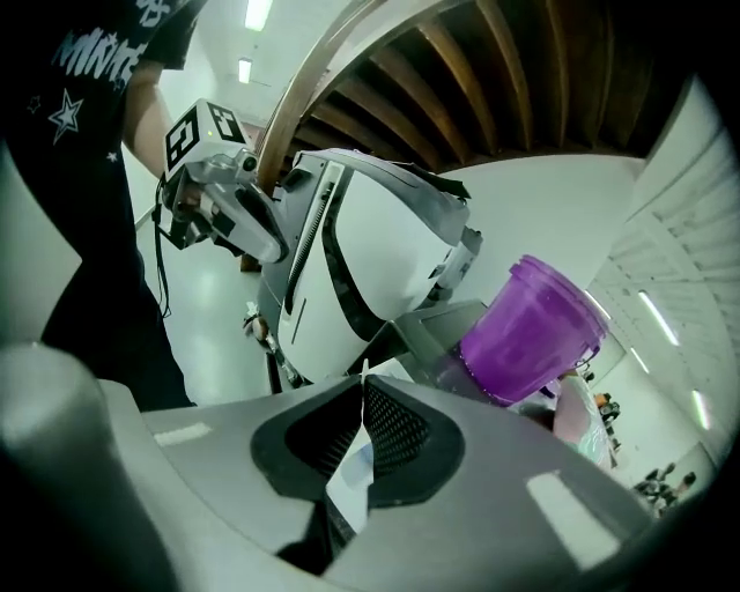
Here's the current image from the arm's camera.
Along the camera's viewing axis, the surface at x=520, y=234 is 42.8 inches out.
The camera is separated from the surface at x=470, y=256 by 41.6 inches.
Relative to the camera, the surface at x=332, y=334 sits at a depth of 21.7 inches.
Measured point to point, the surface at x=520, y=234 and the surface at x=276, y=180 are 74.7 inches apart.
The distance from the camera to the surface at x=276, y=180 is 41.4 inches.
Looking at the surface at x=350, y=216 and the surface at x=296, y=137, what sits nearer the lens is the surface at x=350, y=216.
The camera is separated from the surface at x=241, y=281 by 48.2 inches.
